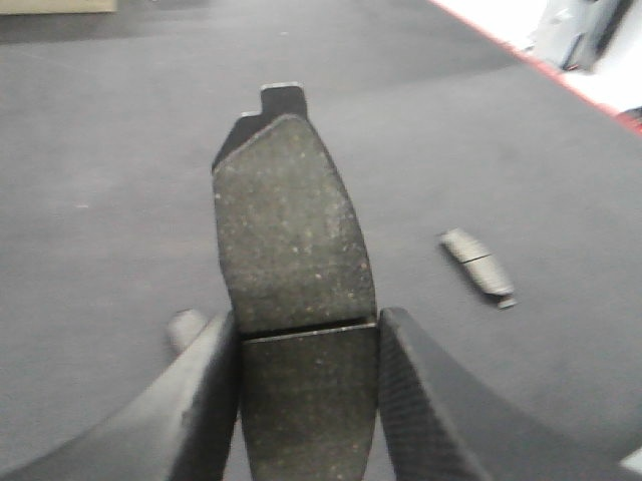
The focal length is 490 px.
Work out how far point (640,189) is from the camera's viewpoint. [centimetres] about 73.4 centimetres
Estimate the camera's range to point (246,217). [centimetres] about 11.9 centimetres
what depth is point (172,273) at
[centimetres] about 50.8 centimetres
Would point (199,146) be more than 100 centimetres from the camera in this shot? no
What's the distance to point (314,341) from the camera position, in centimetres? about 12.2 centimetres
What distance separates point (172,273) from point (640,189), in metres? about 0.674 metres
